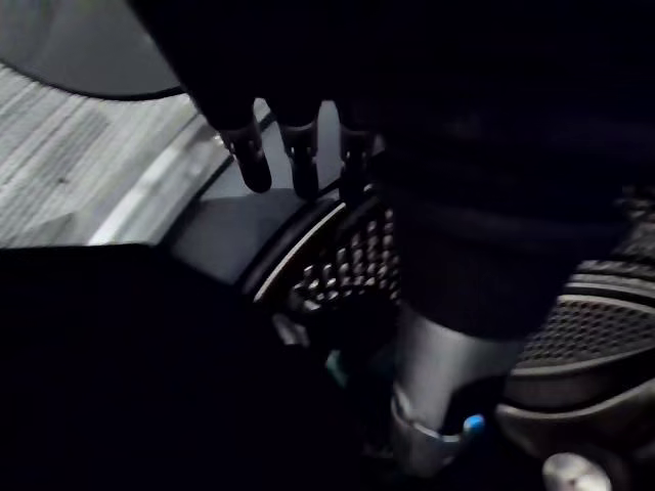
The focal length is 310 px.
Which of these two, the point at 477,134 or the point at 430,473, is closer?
the point at 477,134

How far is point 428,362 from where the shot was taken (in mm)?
64

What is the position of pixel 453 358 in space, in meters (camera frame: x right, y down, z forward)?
(0.023, 0.020, 0.061)

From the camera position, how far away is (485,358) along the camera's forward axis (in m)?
0.060

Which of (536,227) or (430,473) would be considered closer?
(536,227)

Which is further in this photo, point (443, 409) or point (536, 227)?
point (443, 409)

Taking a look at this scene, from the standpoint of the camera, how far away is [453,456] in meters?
0.074

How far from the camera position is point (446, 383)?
0.064 metres

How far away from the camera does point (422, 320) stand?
6.1cm

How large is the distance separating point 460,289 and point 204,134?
0.192 m

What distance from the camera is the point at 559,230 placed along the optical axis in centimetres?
4.3

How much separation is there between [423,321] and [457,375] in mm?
14

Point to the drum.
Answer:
(353, 268)

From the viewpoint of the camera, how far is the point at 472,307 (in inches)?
2.16

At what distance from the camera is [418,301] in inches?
2.37

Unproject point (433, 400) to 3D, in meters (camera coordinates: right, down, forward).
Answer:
(0.021, 0.031, 0.067)

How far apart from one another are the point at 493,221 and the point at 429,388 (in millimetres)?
40
